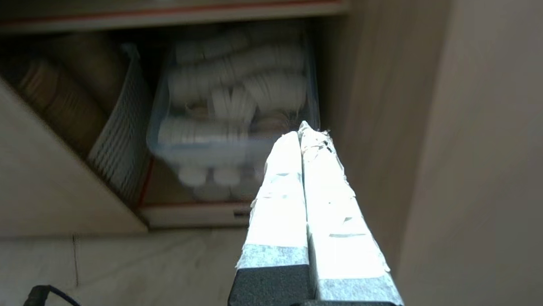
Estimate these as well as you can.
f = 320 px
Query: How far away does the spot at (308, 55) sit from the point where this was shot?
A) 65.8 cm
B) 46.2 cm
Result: A) 65.8 cm
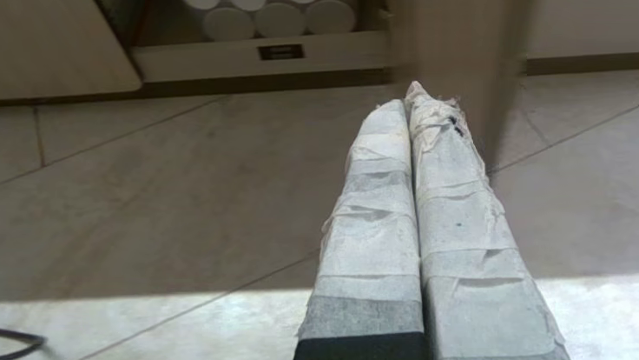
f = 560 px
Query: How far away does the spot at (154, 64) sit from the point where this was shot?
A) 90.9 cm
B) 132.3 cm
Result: A) 90.9 cm
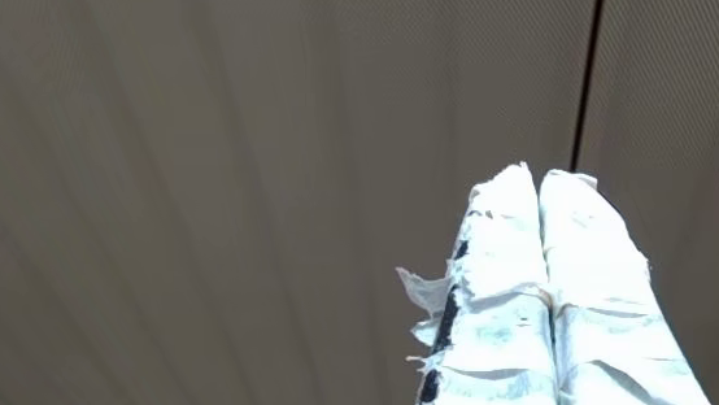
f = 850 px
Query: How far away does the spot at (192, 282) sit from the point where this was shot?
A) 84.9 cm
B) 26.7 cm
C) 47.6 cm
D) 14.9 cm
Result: C) 47.6 cm
